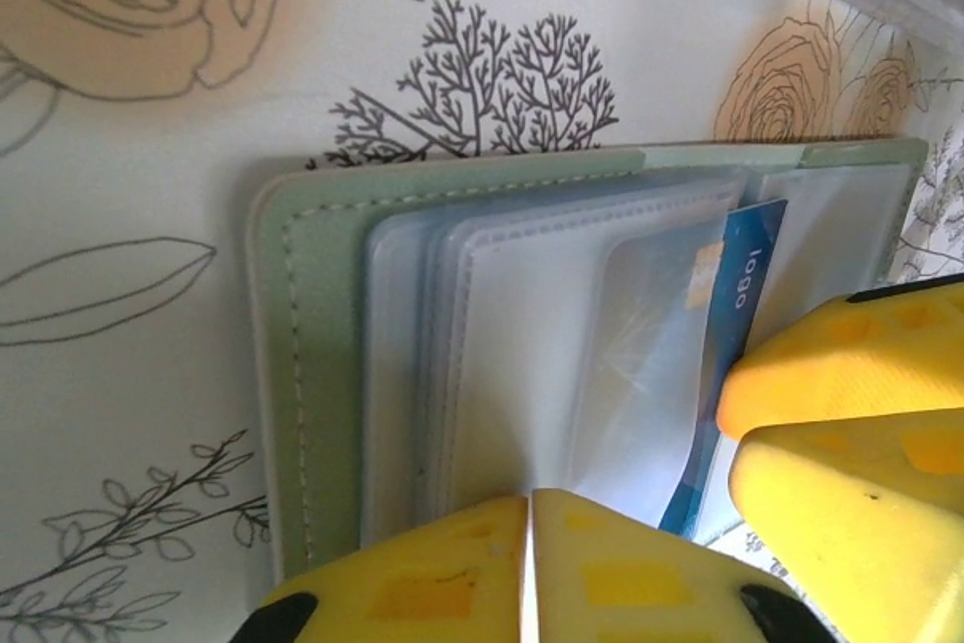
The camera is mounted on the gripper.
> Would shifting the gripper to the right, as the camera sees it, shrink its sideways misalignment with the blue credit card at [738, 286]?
Yes
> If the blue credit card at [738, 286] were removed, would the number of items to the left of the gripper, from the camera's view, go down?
No
